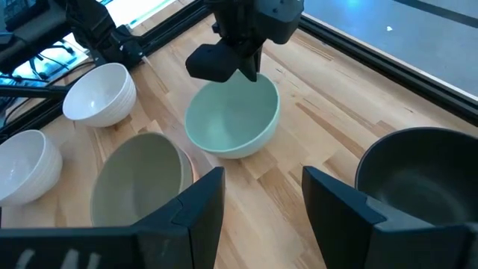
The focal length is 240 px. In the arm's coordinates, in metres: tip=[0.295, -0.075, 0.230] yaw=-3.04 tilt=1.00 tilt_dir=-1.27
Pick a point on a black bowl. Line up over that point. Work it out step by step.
Black bowl: at (418, 175)
Where the gripper would land: (310, 258)
Offset right in the picture ≈ 0.144 m
Offset up in the picture ≈ 0.082 m
Picture right, in the arm's axes = (cos(yaw), sin(yaw)) = (cos(-3.04), sin(-3.04)) = (-0.995, -0.101)
Picture up, in the arm's axes = (-sin(yaw), cos(yaw)) = (0.101, -0.995)
Move = offset right × picture right + offset up × picture up = 0.144 × (-0.995, -0.101) + 0.082 × (0.101, -0.995) = (-0.135, -0.096) m
Target = tip + move = (0.295, -0.075) + (-0.135, -0.096) = (0.160, -0.171) m
Distance to move = √((-0.135)² + (-0.096)²) = 0.166 m
Lined up before moving (within 0.02 m)? 0.166 ≥ 0.02, so no
